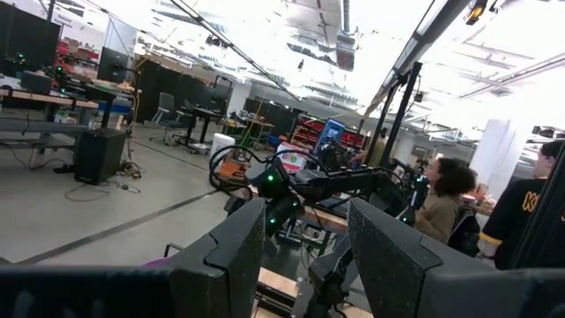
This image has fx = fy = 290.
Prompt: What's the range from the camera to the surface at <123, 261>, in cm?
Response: Around 221.1cm.

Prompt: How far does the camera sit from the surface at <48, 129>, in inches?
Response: Somewhere near 126.3in.

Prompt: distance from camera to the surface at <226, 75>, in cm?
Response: 589.8cm.

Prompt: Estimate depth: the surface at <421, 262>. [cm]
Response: The camera is 6.1cm from the surface at <421, 262>.

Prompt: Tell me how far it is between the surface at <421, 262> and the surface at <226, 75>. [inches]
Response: The distance is about 245.2in.

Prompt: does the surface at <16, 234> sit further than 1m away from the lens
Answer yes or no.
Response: Yes.

